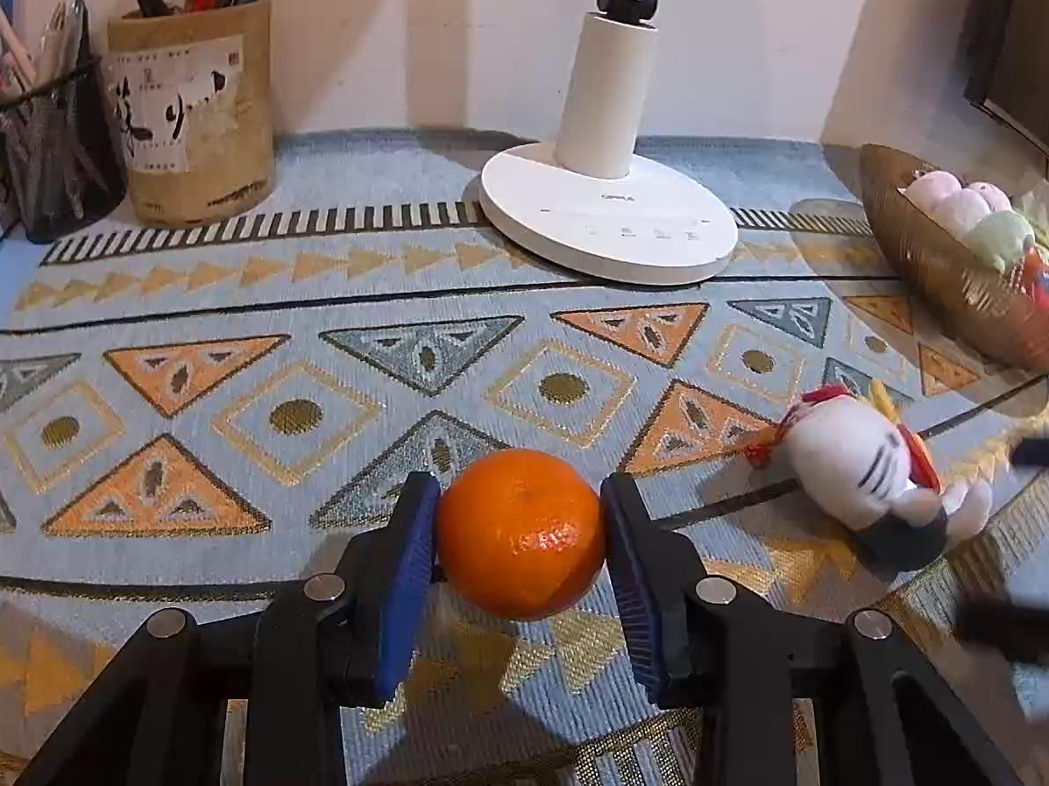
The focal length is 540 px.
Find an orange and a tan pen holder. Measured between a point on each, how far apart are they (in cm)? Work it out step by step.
Orange: pixel (517, 520), depth ~ 10.1 cm
Tan pen holder: pixel (191, 77), depth ~ 20.4 cm
Difference in the image plane ~ 22.8 cm
Depth difference = 20.4 - 10.1 = 10.3 cm
Distance = sqrt(difference in the image plane**2 + depth difference**2) = sqrt(22.8**2 + 10.3**2) = 25.0 cm
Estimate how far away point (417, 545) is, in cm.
9.6
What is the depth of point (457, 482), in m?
0.11
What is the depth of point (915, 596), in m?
0.14
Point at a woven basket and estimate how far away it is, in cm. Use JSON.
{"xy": [950, 287], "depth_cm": 24.7}
